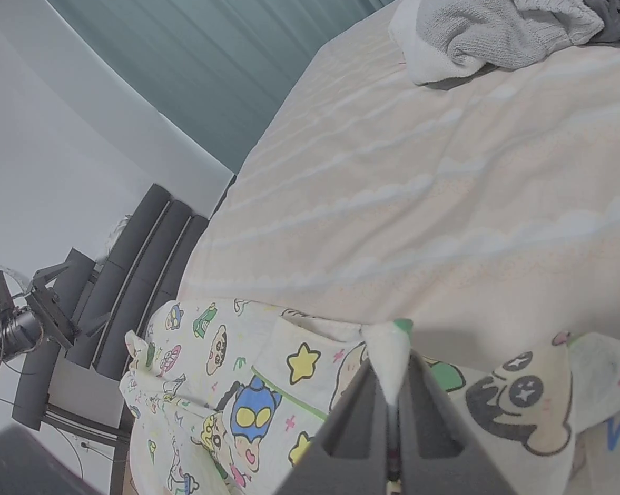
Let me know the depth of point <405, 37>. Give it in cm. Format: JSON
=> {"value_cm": 27.0}
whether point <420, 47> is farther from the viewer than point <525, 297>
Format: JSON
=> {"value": true}
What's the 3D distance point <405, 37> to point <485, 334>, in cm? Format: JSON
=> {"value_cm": 35.1}
